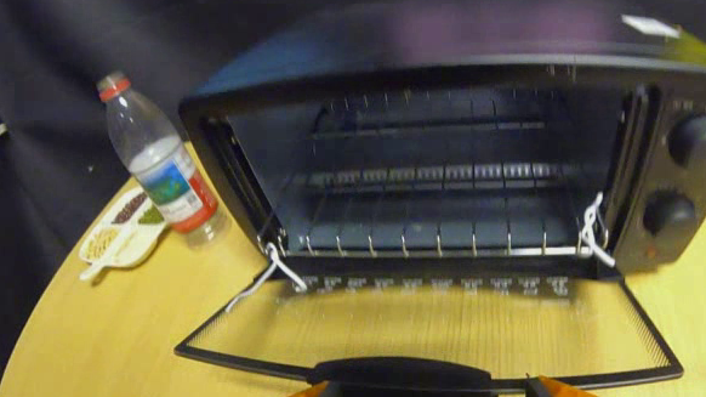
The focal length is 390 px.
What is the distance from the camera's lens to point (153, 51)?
632 millimetres

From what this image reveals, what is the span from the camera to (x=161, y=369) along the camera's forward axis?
0.909 ft

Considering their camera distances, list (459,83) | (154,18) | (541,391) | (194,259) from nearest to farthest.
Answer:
(541,391)
(459,83)
(194,259)
(154,18)

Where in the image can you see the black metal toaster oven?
[483,135]

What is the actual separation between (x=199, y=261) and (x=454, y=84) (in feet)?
1.017

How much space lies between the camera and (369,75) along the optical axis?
16.9cm

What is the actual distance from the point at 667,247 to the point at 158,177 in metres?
0.407

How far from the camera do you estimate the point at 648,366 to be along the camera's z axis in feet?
0.583

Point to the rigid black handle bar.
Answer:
[404, 374]

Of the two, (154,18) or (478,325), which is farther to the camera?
(154,18)

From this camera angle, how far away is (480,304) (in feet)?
0.852

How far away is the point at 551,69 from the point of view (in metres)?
0.145

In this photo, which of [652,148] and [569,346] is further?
[569,346]

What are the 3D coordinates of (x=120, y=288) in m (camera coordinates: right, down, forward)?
(-0.261, 0.105, 0.360)

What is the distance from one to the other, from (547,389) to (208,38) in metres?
0.724

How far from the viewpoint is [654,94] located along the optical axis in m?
0.136

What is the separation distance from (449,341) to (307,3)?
1.899 feet

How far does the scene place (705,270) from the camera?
0.697 ft

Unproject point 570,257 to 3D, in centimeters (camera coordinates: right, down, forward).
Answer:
(14.2, 4.5, 22.6)
